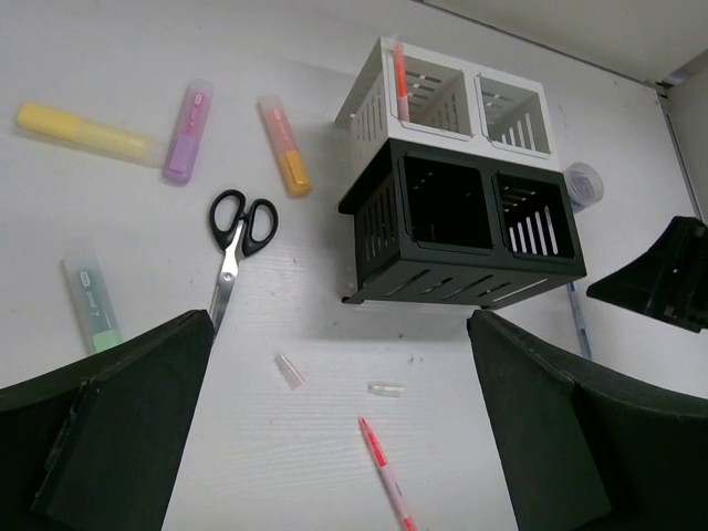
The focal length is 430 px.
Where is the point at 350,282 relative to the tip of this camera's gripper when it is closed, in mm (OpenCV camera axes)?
(-1, -5, 290)

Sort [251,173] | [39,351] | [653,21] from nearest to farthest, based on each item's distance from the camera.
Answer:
[39,351], [251,173], [653,21]

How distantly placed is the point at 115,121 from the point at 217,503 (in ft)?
1.147

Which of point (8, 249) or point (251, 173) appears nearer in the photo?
point (8, 249)

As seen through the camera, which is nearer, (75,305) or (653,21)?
(75,305)

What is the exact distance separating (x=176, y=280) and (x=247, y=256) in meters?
0.065

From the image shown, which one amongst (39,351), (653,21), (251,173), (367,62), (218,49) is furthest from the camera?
(653,21)

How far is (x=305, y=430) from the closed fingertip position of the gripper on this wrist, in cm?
26.4

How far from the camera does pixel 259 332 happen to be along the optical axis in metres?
0.391

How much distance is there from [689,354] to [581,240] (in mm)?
223

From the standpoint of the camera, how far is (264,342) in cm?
39.0

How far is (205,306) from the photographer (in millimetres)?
380

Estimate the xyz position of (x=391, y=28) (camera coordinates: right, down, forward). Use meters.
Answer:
(0.046, -0.330, 0.582)

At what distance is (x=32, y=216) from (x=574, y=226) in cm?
46.9

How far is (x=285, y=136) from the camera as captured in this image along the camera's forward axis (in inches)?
17.70

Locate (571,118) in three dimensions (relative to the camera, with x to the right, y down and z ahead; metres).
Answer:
(0.334, -0.238, 0.668)

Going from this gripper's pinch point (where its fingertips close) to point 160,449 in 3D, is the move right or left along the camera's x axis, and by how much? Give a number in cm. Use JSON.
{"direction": "left", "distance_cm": 4.5}

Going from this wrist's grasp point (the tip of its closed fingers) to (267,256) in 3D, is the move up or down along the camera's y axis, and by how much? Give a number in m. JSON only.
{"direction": "up", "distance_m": 0.031}

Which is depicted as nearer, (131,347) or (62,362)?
(131,347)

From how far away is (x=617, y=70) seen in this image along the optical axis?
775mm

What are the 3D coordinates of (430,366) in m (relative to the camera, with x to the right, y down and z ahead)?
(0.076, 0.097, 0.443)

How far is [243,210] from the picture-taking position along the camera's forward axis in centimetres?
41.9

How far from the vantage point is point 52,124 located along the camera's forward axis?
363mm

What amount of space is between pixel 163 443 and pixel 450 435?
365 mm

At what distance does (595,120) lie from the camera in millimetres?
693

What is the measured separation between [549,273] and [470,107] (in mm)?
165

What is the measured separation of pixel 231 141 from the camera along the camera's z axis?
1.441 feet
